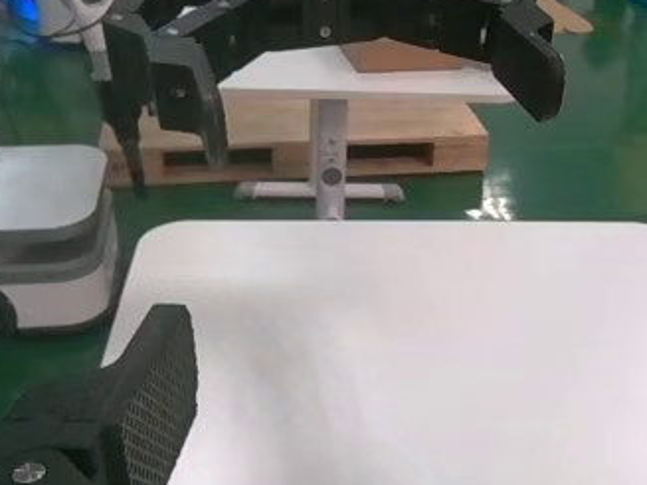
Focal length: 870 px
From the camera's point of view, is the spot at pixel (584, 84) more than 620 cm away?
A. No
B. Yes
A.
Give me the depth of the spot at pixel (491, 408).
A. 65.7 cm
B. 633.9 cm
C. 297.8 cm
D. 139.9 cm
A.
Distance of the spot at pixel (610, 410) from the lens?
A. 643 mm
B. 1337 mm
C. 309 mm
A.
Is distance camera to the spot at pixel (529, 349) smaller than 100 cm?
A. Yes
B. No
A.
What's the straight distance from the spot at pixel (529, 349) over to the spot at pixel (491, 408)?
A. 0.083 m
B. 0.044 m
A.
